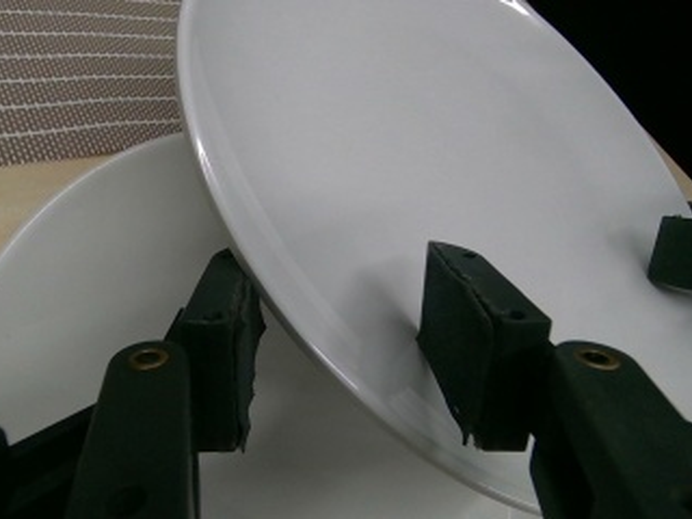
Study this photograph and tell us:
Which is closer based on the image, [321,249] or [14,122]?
[321,249]

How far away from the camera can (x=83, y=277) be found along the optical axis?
0.125m

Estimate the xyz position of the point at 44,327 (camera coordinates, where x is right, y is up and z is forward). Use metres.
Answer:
(-0.077, -0.017, 0.113)

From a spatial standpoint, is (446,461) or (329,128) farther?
(329,128)

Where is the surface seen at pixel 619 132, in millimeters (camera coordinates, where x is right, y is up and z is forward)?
(114, 53, 206)

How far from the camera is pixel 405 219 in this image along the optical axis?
131 mm

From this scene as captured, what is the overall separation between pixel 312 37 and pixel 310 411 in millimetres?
113

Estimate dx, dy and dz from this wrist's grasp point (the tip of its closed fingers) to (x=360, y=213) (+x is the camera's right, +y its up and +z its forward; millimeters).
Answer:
(4, 19, 5)

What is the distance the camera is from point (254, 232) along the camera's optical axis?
8.9 centimetres

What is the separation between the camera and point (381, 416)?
8.6 cm

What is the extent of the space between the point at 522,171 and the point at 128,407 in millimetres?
160

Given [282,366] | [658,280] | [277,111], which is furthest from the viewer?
[658,280]

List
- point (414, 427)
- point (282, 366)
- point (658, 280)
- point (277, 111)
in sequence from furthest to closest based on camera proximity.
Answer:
point (658, 280) → point (282, 366) → point (277, 111) → point (414, 427)

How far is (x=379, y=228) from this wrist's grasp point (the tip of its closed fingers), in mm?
19

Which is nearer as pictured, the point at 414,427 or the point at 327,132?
the point at 414,427

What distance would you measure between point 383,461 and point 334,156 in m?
0.095

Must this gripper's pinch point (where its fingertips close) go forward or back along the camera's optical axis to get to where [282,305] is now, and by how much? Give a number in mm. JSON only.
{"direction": "back", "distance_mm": 28}

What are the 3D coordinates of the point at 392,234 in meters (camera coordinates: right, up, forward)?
(0.012, 0.006, 0.123)

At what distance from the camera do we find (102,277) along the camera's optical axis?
0.425 ft

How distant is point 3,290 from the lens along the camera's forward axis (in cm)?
10.8

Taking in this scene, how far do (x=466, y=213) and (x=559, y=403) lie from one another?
0.298 feet

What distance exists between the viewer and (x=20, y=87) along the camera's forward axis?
16.1 centimetres

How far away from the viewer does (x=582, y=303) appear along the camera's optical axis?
16.0 centimetres

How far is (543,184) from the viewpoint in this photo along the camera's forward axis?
0.180m

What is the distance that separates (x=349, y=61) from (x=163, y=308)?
0.317 feet

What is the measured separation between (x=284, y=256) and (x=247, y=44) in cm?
5.6

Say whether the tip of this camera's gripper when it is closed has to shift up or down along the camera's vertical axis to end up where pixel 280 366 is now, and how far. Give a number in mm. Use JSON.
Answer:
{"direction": "down", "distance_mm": 26}
